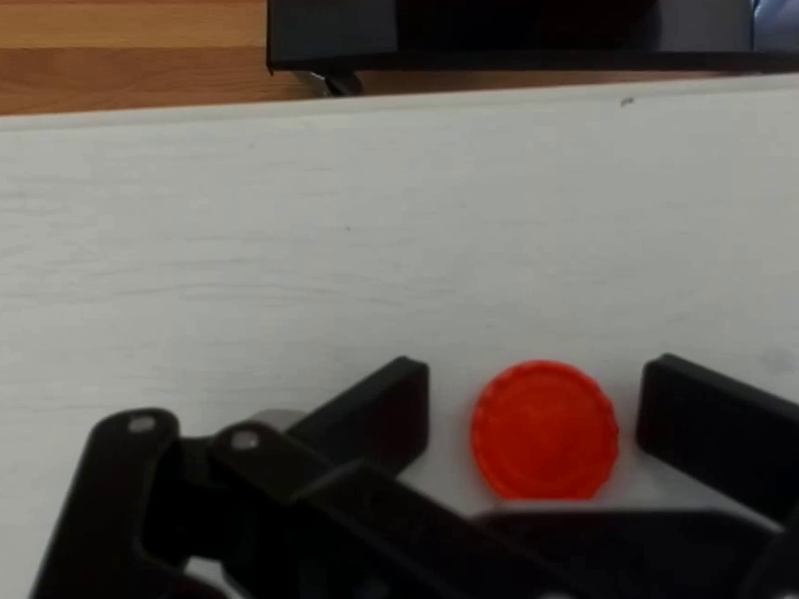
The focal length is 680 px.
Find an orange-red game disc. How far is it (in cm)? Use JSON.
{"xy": [542, 425], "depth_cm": 14.7}
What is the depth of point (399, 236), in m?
0.157
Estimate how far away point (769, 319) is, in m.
0.155
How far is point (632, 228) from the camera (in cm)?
15.8
